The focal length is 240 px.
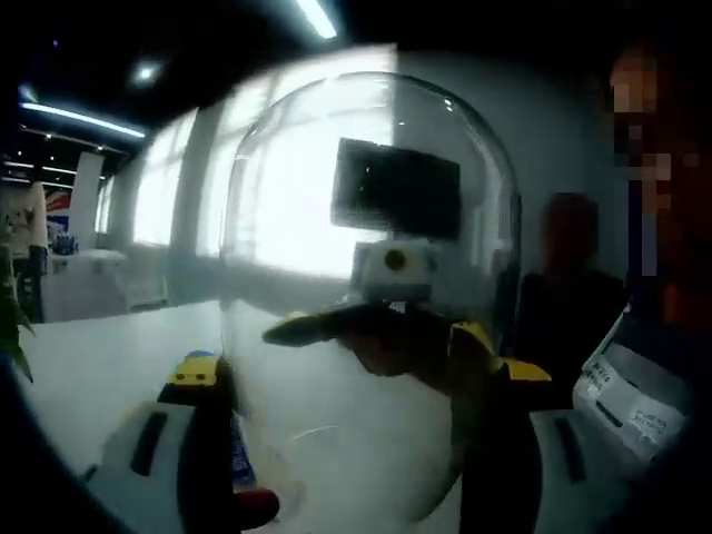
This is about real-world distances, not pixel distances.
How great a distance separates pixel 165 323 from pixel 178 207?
1.91 m

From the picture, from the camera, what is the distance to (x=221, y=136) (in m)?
1.78

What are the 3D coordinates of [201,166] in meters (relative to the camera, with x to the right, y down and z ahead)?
(-1.632, -0.947, 1.844)

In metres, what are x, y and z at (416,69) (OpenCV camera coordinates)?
(0.363, -1.278, 1.170)

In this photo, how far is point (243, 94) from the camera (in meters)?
1.74

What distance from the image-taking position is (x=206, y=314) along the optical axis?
2.953 feet

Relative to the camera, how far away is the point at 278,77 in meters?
1.61

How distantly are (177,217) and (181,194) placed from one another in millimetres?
258

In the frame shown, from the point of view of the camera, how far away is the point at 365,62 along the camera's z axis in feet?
4.45

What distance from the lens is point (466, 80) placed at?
105.1cm

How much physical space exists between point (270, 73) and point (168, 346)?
2.39 metres

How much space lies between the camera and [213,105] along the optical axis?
1.87m

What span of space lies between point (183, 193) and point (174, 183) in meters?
0.33

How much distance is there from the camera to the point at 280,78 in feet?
5.25
